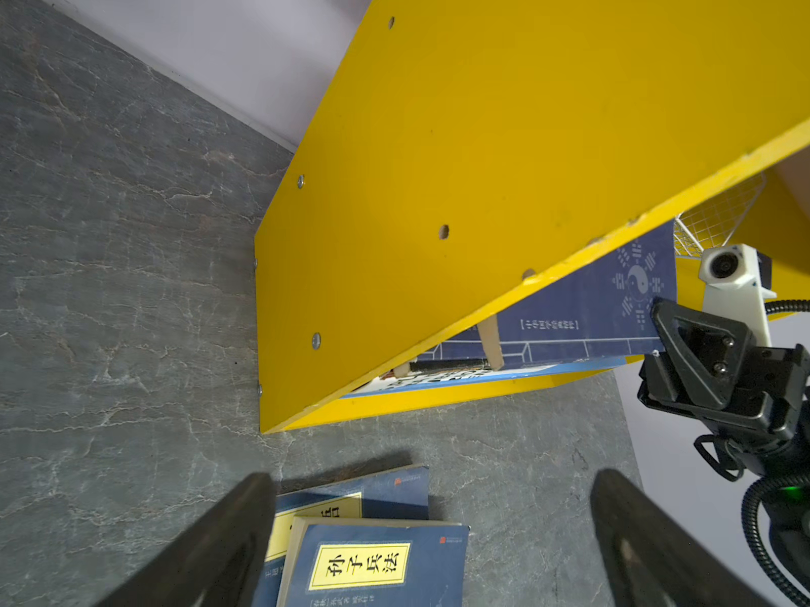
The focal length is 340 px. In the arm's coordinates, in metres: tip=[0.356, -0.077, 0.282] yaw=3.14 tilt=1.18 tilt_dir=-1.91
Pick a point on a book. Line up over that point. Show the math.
Book: at (355, 561)
Spot straight below the gripper: (211, 530)
Offset right in the picture ≈ 0.109 m
Offset up in the picture ≈ -0.020 m
Picture right, in the arm's axes = (cos(yaw), sin(yaw)) = (cos(3.14), sin(3.14)) = (-1.000, 0.002)
Picture up, in the arm's axes = (-sin(yaw), cos(yaw)) = (-0.002, -1.000)
Move = offset right · picture right + offset up · picture up = 0.109 · (-1.000, 0.002) + (-0.020) · (-0.002, -1.000) = (-0.109, 0.020) m
New position = tip + move = (0.356, -0.077) + (-0.109, 0.020) = (0.247, -0.057) m
Distance to move = √((-0.109)² + 0.020²) = 0.111 m
Already lined up (within 0.02 m)? 0.111 ≥ 0.02, so no
